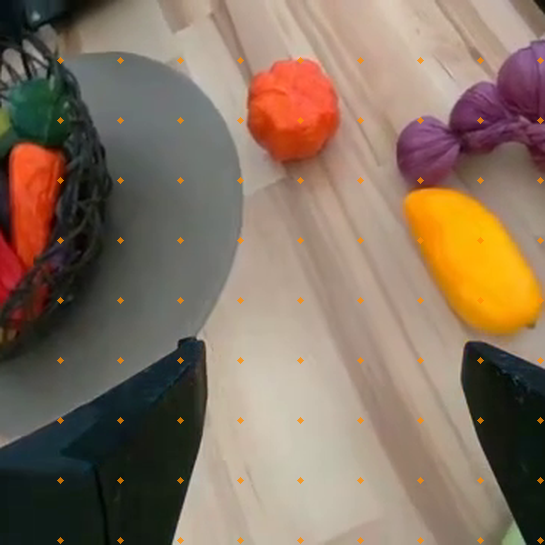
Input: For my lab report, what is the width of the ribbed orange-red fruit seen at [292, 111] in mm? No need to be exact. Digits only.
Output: 72
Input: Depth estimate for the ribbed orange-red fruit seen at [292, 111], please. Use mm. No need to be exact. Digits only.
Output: 369
